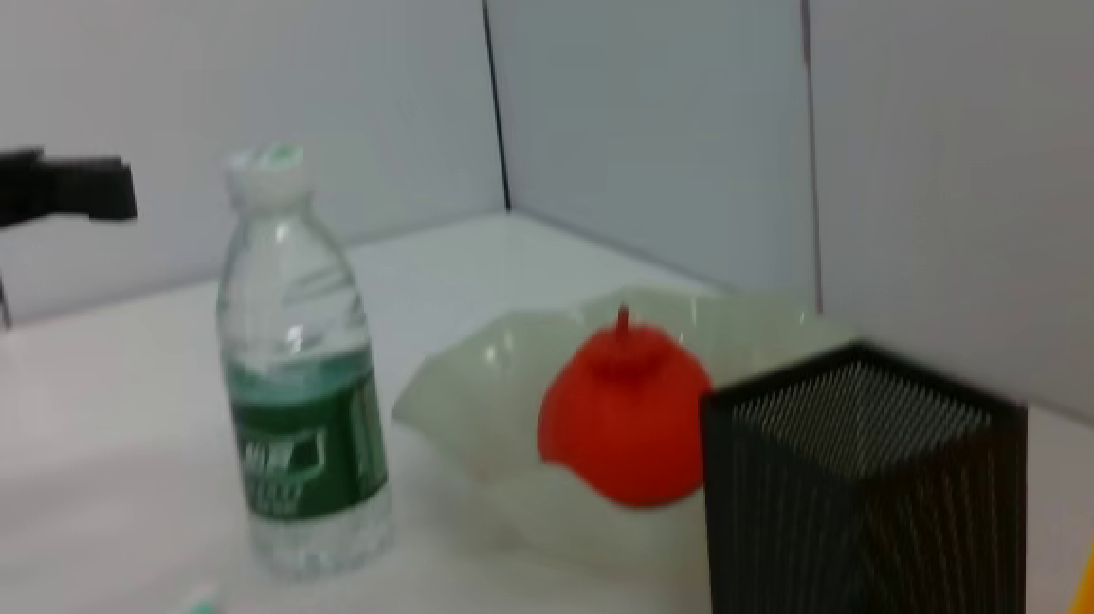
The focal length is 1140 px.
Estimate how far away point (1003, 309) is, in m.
0.58
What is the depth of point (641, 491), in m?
0.50
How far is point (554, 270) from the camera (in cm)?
85.7
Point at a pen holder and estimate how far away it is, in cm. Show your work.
Position in the image: (865, 493)
Edge pixels: (706, 480), (1024, 480)
Size in the image = 1024 − 706 = 318 px
Real size ≈ 9.5 cm
Distance from the camera = focal length × real size / size in the image = 1140 × 9.5 / 318 = 34.1 cm
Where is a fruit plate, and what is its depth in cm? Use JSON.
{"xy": [474, 398], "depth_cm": 56.1}
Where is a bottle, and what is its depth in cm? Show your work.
Position in the image: (292, 321)
Edge pixels: (268, 146), (325, 573)
Size in the image = √((325 − 268)² + (573 − 146)²) = 431 px
Real size ≈ 17.8 cm
Distance from the camera = focal length × real size / size in the image = 1140 × 17.8 / 431 = 47.1 cm
